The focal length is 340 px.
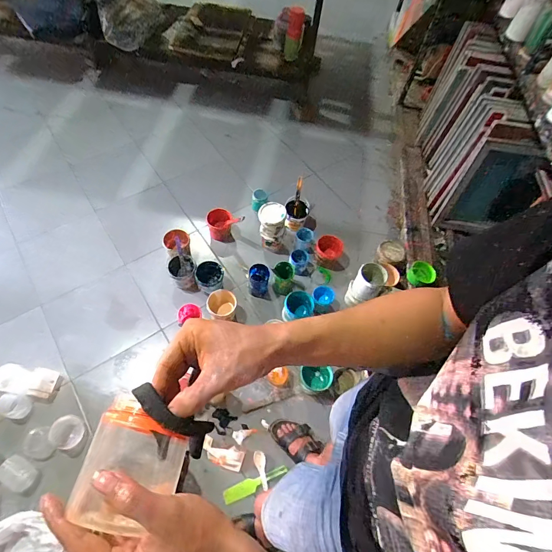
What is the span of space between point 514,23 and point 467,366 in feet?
5.344

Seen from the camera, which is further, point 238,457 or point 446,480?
point 238,457

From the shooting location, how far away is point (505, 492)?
0.220 meters

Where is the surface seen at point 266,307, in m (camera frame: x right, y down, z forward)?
(-0.049, 0.149, 1.609)

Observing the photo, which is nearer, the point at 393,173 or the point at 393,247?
the point at 393,247

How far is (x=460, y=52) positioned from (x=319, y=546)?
1.903 meters

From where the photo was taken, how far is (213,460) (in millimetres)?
1248

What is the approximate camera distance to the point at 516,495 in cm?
21.4

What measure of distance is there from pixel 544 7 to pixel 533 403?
1601 mm

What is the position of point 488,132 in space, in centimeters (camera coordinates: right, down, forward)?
(84.3, -57.3, 138.5)

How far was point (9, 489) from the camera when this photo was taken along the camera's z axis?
1138 millimetres

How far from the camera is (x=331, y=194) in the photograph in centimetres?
181.0

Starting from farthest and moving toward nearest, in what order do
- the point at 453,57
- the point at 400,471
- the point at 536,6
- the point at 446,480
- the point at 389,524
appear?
the point at 453,57, the point at 536,6, the point at 389,524, the point at 400,471, the point at 446,480

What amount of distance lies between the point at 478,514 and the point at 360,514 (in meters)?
0.321

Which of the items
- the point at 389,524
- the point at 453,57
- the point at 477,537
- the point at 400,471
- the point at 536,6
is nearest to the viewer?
the point at 477,537

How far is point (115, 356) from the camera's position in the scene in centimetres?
138.5

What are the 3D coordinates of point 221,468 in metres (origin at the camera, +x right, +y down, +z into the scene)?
(-0.205, 0.706, 1.241)

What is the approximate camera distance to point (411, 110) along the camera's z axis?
172.1cm

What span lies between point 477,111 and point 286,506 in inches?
62.45

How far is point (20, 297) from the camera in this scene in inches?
70.11

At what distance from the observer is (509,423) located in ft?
0.762

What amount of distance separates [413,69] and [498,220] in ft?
2.878

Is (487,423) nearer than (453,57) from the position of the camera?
Yes
